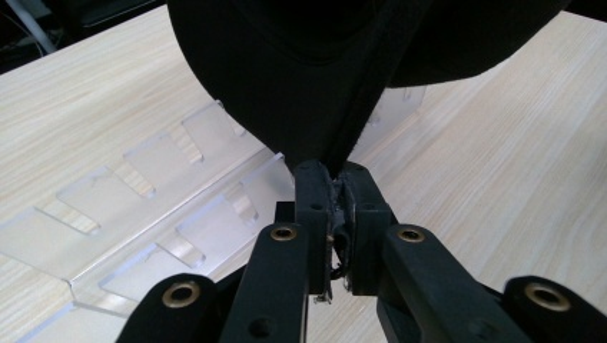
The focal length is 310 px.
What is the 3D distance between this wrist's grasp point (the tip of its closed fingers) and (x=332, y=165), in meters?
0.009

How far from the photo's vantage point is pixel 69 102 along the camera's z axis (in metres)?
0.324

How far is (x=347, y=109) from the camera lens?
0.379 ft

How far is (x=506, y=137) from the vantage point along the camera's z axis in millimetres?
263

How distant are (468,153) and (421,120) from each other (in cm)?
5.0

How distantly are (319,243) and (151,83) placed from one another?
32.7 centimetres

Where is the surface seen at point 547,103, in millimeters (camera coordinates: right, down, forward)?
(229, -63, 287)

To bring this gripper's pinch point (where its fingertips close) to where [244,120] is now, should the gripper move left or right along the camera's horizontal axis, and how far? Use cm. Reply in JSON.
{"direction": "left", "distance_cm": 4.7}

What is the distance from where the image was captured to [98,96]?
1.073ft

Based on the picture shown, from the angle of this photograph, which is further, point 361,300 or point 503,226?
point 503,226

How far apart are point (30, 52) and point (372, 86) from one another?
1920 mm

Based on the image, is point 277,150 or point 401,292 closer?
point 401,292

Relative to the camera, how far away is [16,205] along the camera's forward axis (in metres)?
0.246

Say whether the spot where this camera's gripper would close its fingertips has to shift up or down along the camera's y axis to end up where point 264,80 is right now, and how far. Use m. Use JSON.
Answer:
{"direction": "up", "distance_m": 0.058}

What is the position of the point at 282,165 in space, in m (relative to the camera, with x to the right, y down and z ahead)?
(-0.011, -0.003, 0.172)

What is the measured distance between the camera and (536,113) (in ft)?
0.914

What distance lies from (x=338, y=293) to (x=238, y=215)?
3.13 inches

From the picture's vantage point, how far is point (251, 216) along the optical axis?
0.185 m

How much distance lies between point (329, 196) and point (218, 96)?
13.9cm

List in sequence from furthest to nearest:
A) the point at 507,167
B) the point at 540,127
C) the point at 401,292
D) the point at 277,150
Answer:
the point at 540,127
the point at 507,167
the point at 277,150
the point at 401,292

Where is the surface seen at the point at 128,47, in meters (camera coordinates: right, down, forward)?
(-0.218, -0.155, 0.386)

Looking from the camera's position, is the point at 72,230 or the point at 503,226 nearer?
the point at 72,230

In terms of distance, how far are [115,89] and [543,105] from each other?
43.0cm

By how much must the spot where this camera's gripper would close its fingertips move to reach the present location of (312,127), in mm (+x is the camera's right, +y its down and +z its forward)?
(-6, -25, 20)

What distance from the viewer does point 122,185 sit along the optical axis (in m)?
0.187

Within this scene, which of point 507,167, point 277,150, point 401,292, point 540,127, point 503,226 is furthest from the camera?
point 540,127

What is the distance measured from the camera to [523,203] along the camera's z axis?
0.732 feet
